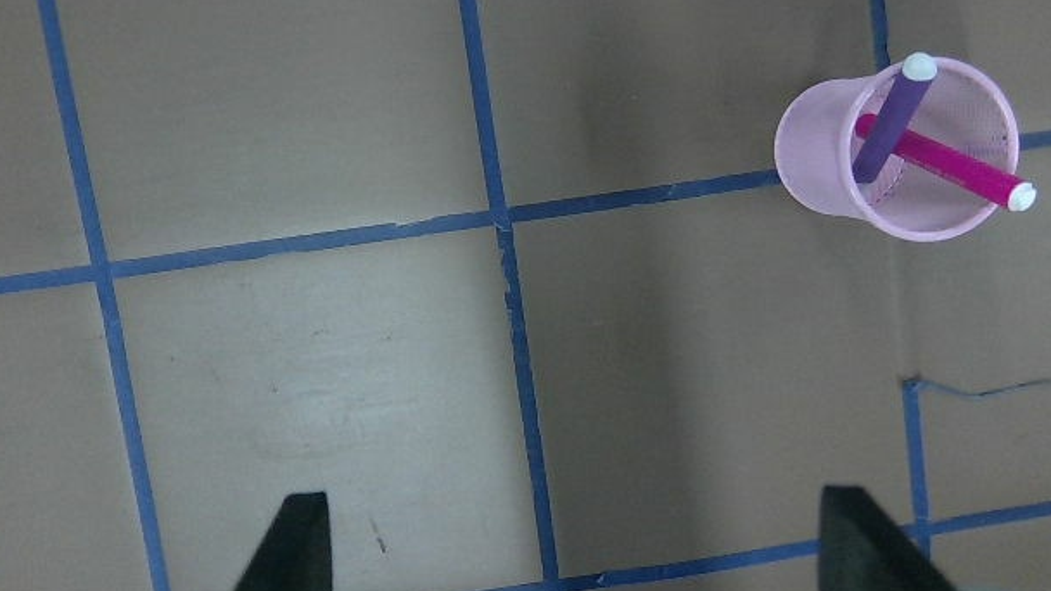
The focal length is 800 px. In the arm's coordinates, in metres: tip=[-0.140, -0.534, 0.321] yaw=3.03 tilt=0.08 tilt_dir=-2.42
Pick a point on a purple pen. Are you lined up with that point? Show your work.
Purple pen: at (911, 83)
Where the gripper would land: (503, 283)
Gap right in the picture ≈ 0.186 m
Gap up in the picture ≈ 0.105 m
Picture right, in the arm's axes = (cos(yaw), sin(yaw)) = (cos(3.03), sin(3.03)) = (-0.994, 0.111)
Picture up, in the arm's axes = (-sin(yaw), cos(yaw)) = (-0.111, -0.994)
Move = gap right · picture right + gap up · picture up = 0.186 · (-0.994, 0.111) + 0.105 · (-0.111, -0.994) = (-0.197, -0.084) m
New position = tip + move = (-0.140, -0.534) + (-0.197, -0.084) = (-0.337, -0.618) m
Distance to move = √((-0.197)² + (-0.084)²) = 0.214 m
Lined up (within 0.02 m)? 0.214 ≥ 0.02, so no
